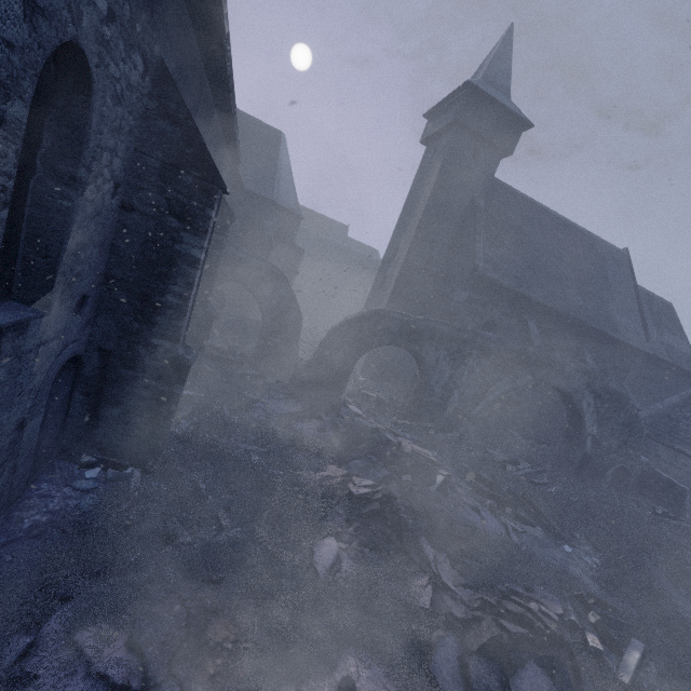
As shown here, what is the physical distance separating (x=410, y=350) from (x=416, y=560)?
7792 mm

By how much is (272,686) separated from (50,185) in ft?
18.5

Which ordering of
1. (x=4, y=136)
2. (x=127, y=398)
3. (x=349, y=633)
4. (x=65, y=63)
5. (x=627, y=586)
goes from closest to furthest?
(x=4, y=136), (x=65, y=63), (x=349, y=633), (x=127, y=398), (x=627, y=586)

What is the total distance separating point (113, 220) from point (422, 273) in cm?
1581

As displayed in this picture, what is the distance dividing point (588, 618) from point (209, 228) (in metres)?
9.14

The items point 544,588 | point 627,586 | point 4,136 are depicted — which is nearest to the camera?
point 4,136

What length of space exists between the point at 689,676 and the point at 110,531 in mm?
9576

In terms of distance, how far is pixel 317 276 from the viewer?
3862 cm

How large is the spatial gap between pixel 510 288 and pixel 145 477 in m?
16.4

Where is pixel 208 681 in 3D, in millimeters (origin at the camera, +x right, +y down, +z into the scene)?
(-1282, 3156, 3242)

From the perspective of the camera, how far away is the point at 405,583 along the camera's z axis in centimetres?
546

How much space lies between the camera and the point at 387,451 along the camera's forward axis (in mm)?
9055

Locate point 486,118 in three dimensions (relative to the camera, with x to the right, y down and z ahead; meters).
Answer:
(7.07, -11.41, 17.34)

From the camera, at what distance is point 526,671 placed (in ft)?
14.5

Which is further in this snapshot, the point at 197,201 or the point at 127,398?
the point at 127,398

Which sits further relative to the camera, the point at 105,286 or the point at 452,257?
the point at 452,257

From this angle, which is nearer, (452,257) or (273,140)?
(452,257)

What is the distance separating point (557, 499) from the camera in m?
11.2

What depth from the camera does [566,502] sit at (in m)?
11.4

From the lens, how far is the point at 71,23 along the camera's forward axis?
9.50 ft

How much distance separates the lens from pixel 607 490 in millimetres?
15125

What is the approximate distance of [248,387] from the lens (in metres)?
11.1

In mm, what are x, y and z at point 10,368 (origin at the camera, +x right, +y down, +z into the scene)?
(-3495, 242, 3602)
